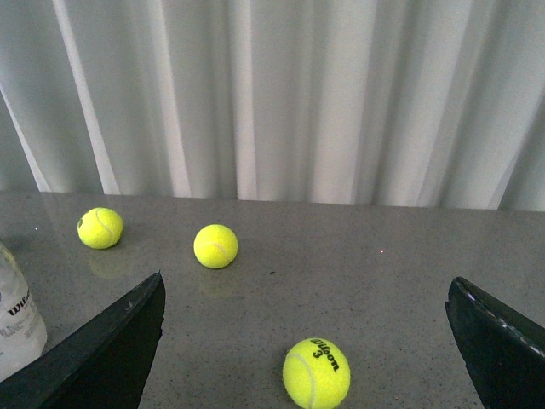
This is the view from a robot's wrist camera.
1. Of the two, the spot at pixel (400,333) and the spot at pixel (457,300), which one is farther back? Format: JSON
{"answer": "spot at pixel (400,333)"}
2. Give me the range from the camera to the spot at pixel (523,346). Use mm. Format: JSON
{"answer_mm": 72}
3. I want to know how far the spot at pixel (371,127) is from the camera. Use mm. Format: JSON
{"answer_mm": 654}
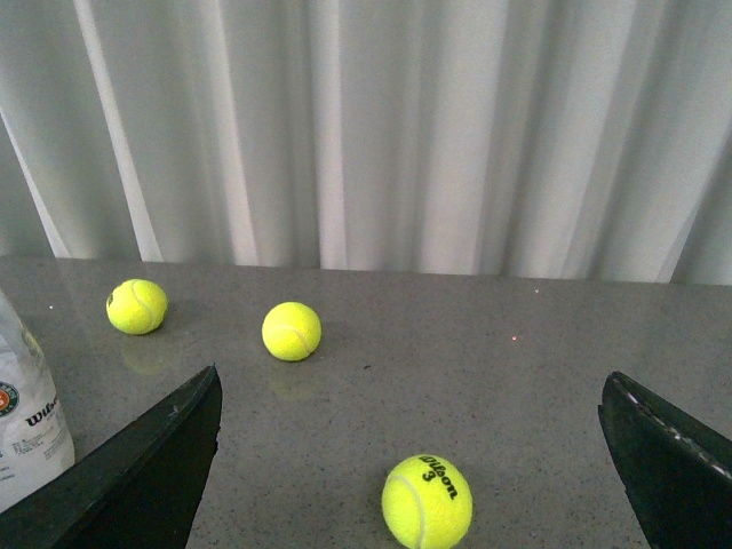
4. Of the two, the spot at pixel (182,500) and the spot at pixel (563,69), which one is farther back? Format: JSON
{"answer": "spot at pixel (563,69)"}
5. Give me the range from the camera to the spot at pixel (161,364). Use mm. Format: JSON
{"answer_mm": 525}
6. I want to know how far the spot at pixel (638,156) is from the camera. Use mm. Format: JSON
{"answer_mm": 639}
